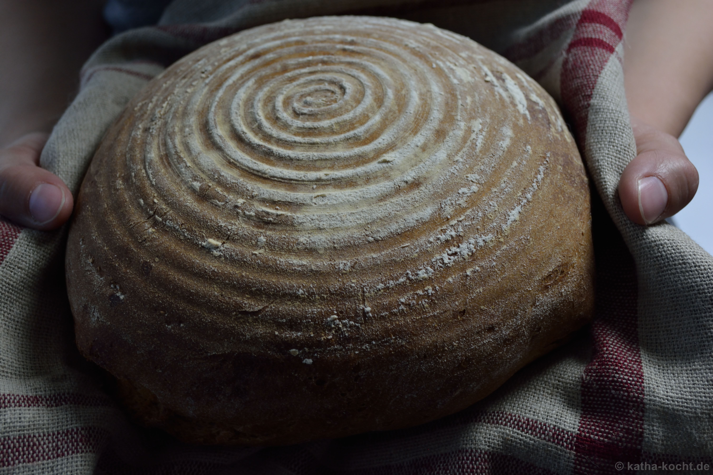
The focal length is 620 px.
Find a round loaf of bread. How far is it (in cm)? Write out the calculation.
Location: (326, 233)
Opposite edges: (70, 290), (587, 180)
Apparent size = sqrt((587 - 70)**2 + (290 - 180)**2) = 529 px
Physical size ~ 22.0 cm
Distance from the camera = focal length * physical size / apparent size = 620 * 22.0 / 529 = 25.8 cm
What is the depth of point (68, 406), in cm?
27.0
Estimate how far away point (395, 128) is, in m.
0.276
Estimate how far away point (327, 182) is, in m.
0.260
